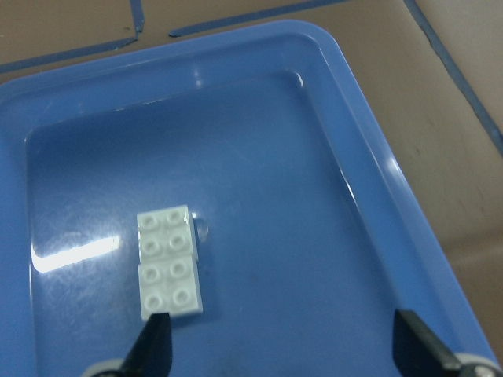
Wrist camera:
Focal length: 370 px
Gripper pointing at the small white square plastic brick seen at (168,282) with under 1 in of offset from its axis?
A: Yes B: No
B
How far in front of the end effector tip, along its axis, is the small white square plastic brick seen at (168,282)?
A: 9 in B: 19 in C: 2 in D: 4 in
C
